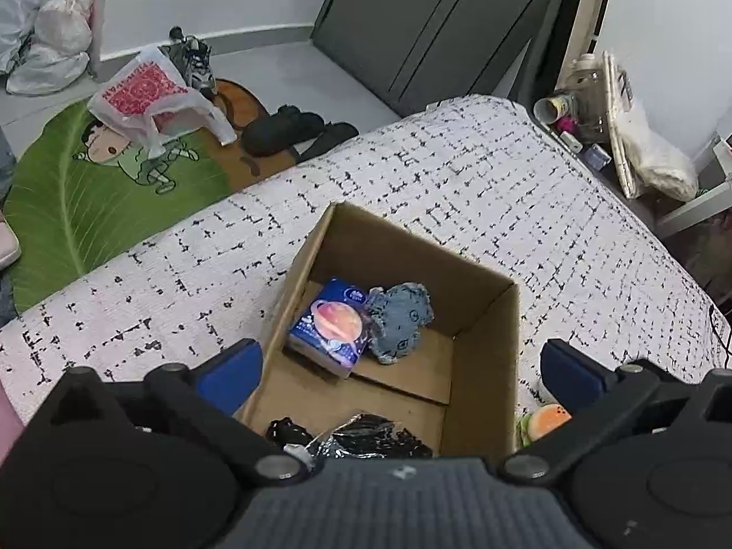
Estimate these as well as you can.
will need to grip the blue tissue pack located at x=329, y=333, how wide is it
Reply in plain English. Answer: It measures about 4.9 cm.
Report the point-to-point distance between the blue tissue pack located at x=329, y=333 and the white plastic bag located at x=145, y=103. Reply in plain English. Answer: ~86.4 cm
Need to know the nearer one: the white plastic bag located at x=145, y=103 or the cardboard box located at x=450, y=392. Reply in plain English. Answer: Looks like the cardboard box.
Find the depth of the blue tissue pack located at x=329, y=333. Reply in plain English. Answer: The camera is 29.0 cm from the blue tissue pack located at x=329, y=333.
